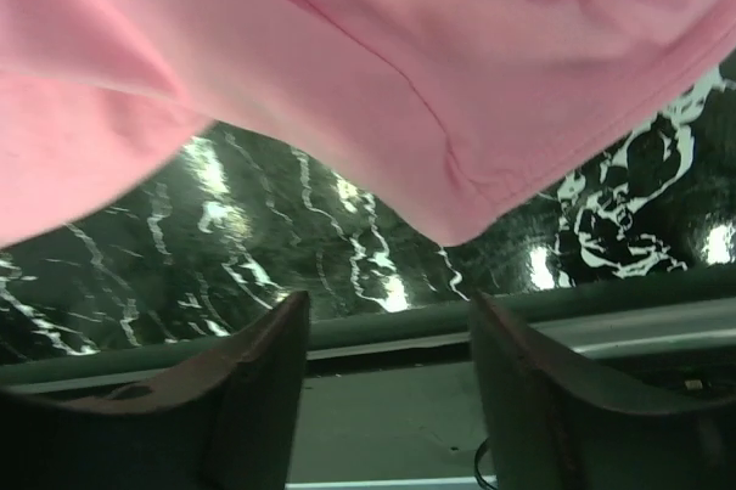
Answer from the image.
How far ahead, along the approach direction, is the cloth at (453, 75) from the gripper fingers?
Approximately 70 mm

Relative to the hand, does the cloth at (453, 75) fall on the left or right?
Right

